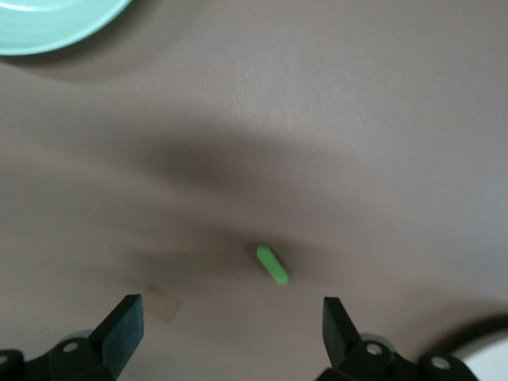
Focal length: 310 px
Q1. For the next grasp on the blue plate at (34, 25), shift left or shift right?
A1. Left

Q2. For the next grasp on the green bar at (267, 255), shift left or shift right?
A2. Right

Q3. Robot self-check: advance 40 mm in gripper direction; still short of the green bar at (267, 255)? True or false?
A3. True

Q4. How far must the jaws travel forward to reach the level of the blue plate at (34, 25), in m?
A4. 0.036 m

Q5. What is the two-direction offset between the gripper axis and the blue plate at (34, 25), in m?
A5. Left 0.120 m; up 0.155 m

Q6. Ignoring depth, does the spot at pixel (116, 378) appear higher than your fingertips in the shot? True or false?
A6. False

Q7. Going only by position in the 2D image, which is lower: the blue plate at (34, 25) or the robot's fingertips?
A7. The robot's fingertips

